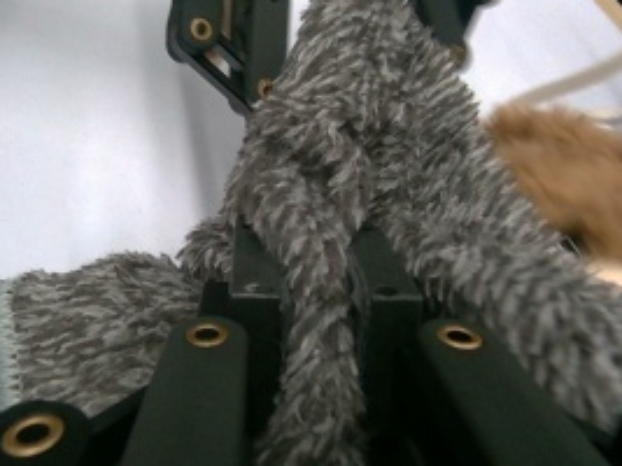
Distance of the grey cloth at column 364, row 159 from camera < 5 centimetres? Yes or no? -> No
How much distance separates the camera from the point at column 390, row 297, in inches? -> 2.9
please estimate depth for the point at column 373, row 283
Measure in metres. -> 0.077
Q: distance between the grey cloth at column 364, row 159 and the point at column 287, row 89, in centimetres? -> 2.0
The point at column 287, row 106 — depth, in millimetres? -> 94
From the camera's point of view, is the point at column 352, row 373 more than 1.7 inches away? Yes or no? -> Yes
